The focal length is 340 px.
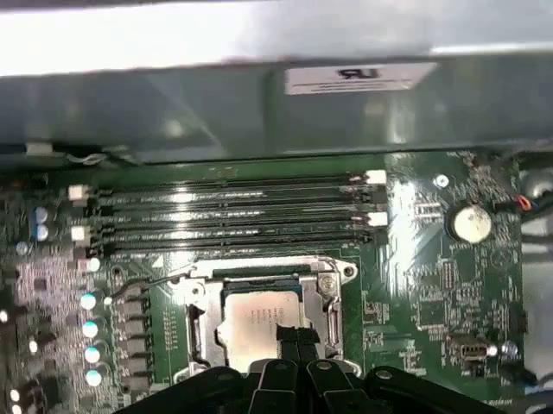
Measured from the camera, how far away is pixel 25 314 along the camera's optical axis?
188mm

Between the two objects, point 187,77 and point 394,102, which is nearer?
point 187,77

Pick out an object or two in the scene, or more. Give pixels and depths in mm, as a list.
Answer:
- cpu (255, 324): 181 mm
- case wall (217, 112): 98 mm

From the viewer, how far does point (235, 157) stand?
0.180 m

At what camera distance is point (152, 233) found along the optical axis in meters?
0.186

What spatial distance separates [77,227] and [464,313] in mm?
211

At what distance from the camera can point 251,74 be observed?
0.070m

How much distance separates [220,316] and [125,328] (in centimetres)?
5.5

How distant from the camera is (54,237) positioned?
0.187 metres

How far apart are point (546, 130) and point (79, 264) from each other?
9.26 inches

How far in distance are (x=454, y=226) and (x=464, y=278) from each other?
0.103 feet

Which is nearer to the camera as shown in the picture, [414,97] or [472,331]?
[414,97]

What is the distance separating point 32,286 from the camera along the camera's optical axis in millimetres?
188

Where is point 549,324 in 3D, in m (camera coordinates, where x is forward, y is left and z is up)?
(0.203, -0.165, -0.068)

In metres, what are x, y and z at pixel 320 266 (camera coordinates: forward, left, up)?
(0.185, -0.024, -0.030)

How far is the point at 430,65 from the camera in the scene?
0.224 feet

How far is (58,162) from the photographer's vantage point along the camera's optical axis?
17.1 cm

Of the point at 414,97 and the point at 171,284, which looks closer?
the point at 414,97
